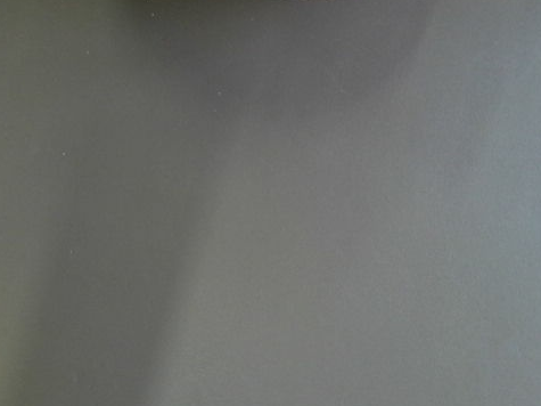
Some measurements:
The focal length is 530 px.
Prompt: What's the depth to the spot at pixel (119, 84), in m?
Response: 0.341 m.

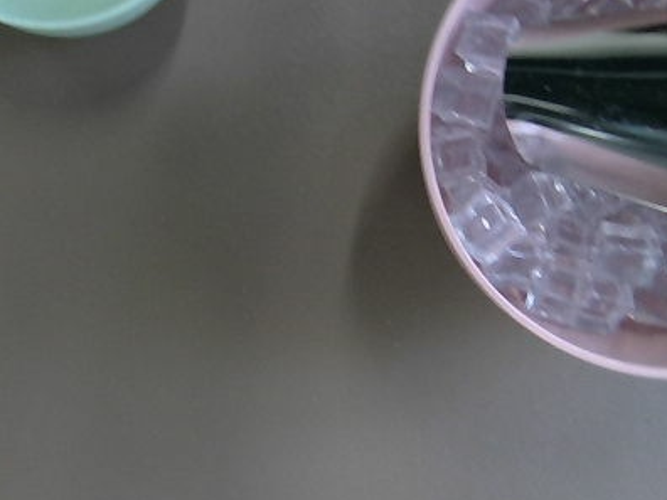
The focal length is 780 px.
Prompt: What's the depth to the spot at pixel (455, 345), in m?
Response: 0.392 m.

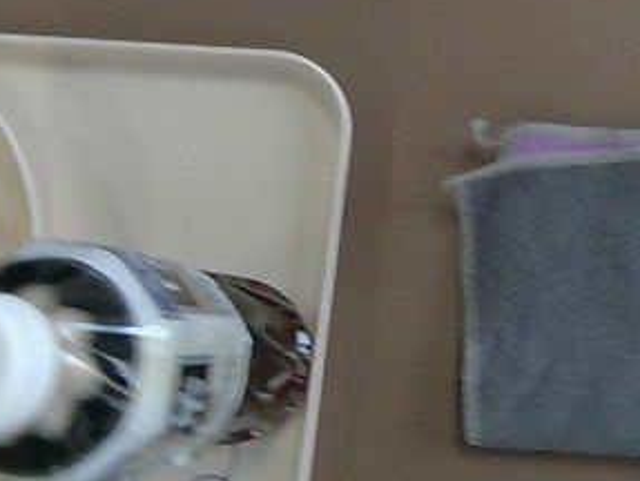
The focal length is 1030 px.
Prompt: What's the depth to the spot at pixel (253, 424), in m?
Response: 0.377 m.

